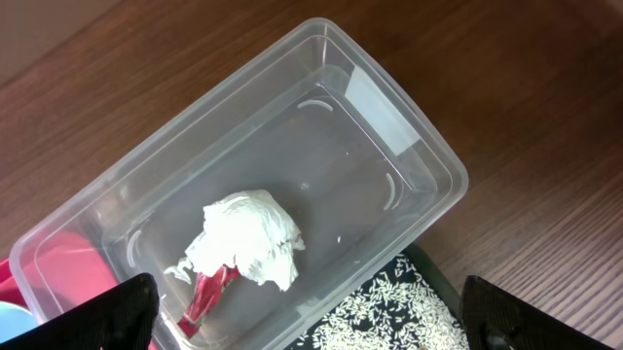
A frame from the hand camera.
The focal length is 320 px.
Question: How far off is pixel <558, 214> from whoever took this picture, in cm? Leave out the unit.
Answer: 32.7

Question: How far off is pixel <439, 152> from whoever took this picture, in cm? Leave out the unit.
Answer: 24.3

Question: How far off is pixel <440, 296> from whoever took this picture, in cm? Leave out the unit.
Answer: 31.7

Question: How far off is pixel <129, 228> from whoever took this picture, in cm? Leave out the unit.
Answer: 33.1

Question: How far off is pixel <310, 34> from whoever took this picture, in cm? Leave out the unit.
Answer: 26.7

